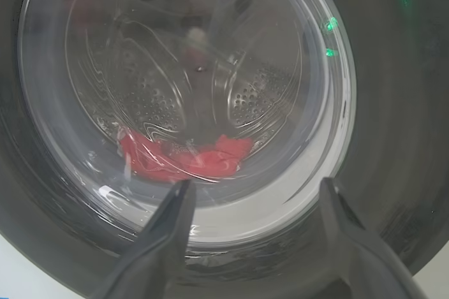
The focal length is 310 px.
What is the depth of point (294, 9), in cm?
31.5
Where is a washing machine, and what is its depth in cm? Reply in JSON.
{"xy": [118, 53], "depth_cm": 34.8}
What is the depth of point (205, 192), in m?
0.40
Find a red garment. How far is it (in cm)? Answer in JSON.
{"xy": [215, 162], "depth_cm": 42.7}
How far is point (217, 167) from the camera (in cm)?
42.7
